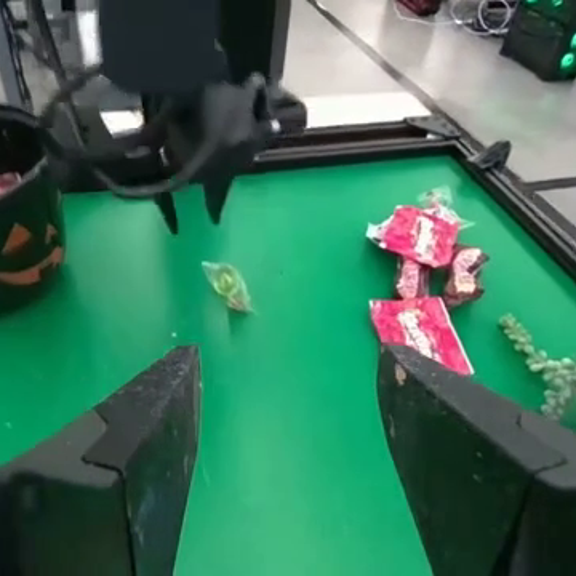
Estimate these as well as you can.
The lateral move that lines the hand up with the dark brown-red candy bar near (x=461, y=290) is 20.0 centimetres to the right.
Measured along the approach axis, the fingertips are short of the dark brown-red candy bar near (x=461, y=290) by 36.3 centimetres.
